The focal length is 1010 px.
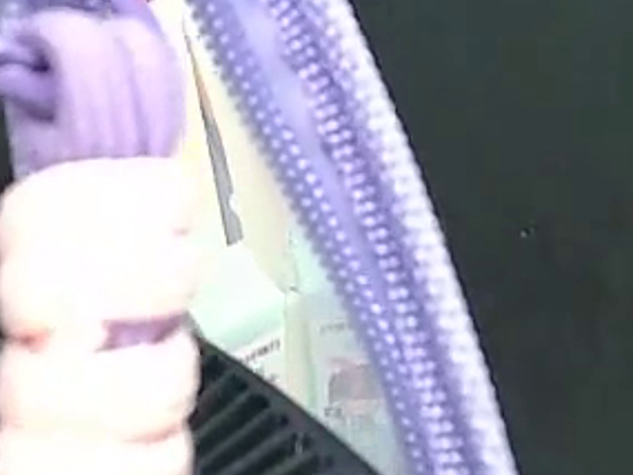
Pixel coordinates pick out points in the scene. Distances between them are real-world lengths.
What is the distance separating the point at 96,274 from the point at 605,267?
0.307 metres

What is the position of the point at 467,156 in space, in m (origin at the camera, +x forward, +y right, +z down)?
(0.362, 0.052, -0.029)

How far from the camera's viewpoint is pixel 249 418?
11.1cm

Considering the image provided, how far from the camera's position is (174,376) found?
9.8 centimetres

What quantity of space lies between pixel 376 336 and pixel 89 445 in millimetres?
47

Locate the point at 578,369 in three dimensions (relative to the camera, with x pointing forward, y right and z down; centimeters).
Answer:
(36.1, 8.7, 4.4)

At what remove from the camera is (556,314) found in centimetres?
36.3

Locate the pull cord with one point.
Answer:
(94, 358)

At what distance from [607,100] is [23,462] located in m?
0.341

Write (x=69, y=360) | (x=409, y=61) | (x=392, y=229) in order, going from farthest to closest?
(x=409, y=61)
(x=392, y=229)
(x=69, y=360)

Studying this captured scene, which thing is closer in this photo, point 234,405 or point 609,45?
point 234,405

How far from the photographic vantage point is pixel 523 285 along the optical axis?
360 mm

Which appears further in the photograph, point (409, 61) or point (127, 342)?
point (409, 61)

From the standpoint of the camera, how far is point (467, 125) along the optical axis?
36.6cm

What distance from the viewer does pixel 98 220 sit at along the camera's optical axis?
9.7 cm

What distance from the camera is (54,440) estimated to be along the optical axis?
3.70 inches

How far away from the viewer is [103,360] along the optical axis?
9.5cm
